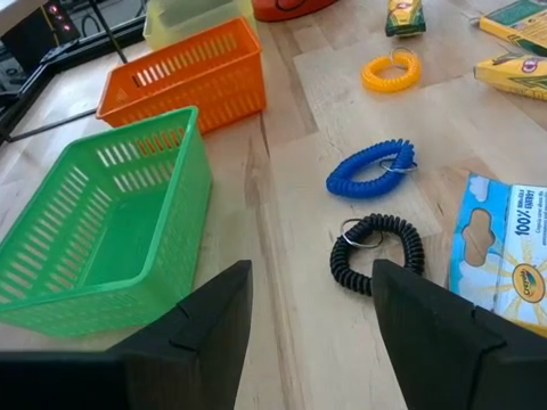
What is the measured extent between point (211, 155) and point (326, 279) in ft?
0.56

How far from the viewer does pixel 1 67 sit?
4349mm

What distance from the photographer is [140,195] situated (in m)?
0.30

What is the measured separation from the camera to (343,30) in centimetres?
42.3

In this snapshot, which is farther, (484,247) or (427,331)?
(484,247)

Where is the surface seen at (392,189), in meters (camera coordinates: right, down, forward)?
(0.075, -0.010, 0.232)

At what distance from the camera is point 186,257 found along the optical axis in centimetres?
21.6

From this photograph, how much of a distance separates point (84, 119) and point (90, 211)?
0.817 ft

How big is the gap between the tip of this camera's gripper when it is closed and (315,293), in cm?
9.3

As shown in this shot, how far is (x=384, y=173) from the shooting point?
23.2 centimetres

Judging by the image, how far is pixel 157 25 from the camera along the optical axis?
1.519 feet

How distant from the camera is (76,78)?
61.6cm

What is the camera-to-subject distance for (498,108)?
0.826ft

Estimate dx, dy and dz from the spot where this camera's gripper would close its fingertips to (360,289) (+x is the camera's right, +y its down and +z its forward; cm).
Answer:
(3.1, 2.3, 7.5)

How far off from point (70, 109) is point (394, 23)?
0.44 metres

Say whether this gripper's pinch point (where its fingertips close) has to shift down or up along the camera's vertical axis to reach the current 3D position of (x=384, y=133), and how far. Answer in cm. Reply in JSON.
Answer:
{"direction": "up", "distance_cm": 7.3}

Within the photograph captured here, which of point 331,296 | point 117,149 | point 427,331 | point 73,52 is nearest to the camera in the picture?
point 427,331

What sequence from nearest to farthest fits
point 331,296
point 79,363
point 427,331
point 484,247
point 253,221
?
point 79,363
point 427,331
point 484,247
point 331,296
point 253,221

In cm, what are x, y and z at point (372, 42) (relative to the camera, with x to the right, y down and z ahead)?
(10.2, -16.8, 37.9)

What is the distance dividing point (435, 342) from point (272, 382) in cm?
12.0

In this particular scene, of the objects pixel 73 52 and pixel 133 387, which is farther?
pixel 73 52

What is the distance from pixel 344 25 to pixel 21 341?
1.415 feet

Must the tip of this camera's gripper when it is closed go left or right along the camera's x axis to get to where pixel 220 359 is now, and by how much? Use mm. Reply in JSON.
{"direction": "left", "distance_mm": 22}

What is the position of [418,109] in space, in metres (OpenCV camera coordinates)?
(0.111, -0.072, 0.278)

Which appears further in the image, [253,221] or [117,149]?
[117,149]

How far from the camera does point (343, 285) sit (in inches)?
7.52

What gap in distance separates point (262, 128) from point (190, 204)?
12.7cm
